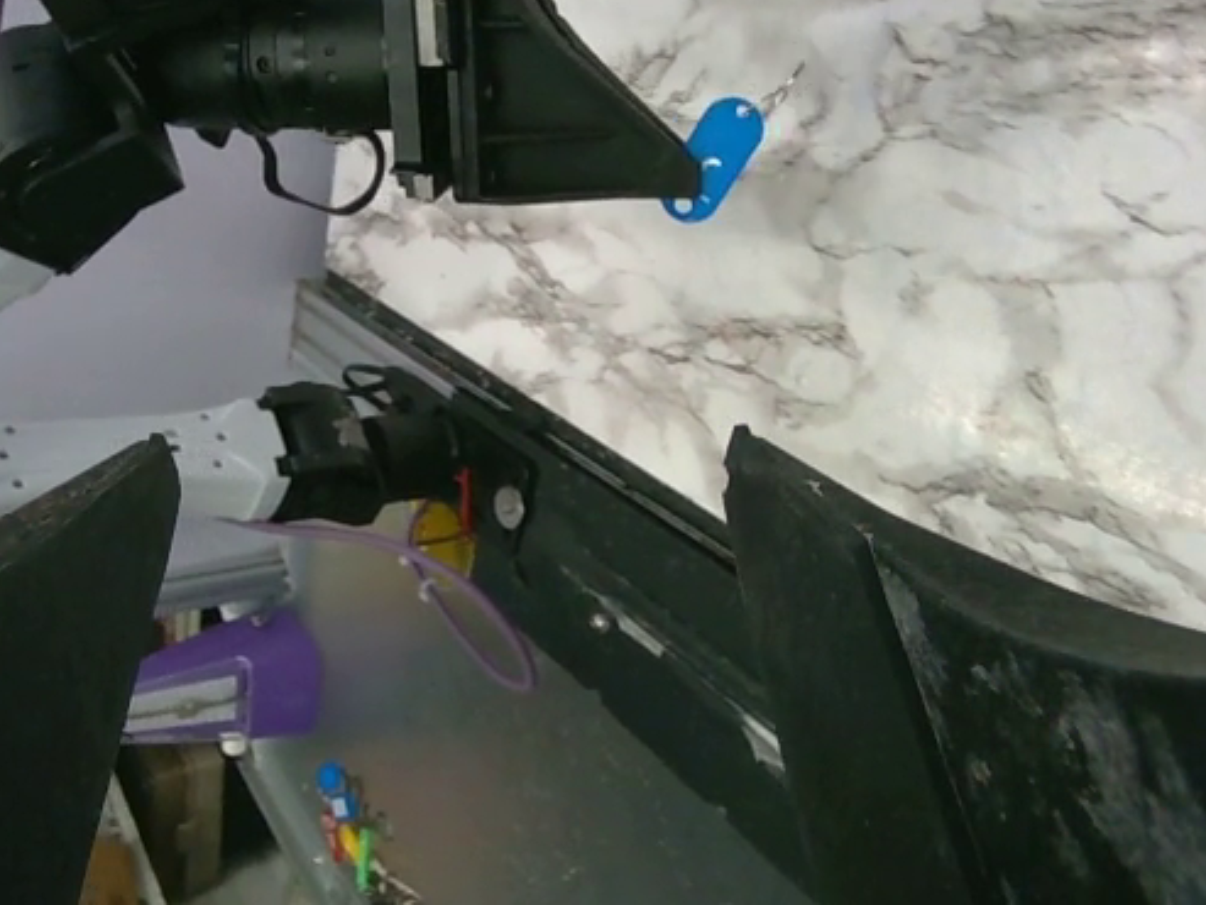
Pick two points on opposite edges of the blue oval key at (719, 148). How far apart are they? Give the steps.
Real size: about 5.0 cm
Endpoints: (677, 219), (748, 102)
Apparent size = sqrt((748 - 677)^2 + (219 - 102)^2) = 137 px
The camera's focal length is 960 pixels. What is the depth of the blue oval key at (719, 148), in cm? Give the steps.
Distance = focal length * real size / apparent size = 960 * 5.0 / 137 = 35.0 cm
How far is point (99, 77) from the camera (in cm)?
33.0
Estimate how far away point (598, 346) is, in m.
0.570
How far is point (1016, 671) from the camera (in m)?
0.064
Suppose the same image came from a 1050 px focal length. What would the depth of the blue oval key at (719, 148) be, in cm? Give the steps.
Distance = focal length * real size / apparent size = 1050 * 5.0 / 137 = 38.3 cm
